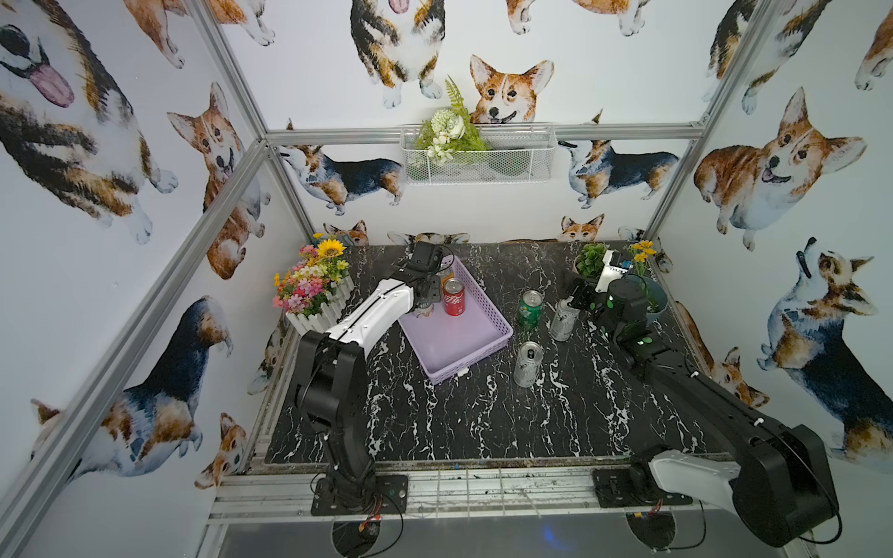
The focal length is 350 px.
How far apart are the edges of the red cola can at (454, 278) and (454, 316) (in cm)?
12.4
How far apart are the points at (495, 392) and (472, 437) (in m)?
0.123
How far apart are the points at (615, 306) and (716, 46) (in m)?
0.701
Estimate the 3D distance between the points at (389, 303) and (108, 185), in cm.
46.1
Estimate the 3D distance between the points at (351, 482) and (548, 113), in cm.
96.4
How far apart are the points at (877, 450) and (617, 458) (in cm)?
42.9
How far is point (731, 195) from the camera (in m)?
0.893
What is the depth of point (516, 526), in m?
0.731
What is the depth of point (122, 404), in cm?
55.2
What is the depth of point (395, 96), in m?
0.883
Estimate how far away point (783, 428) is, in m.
0.438
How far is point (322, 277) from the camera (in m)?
0.941
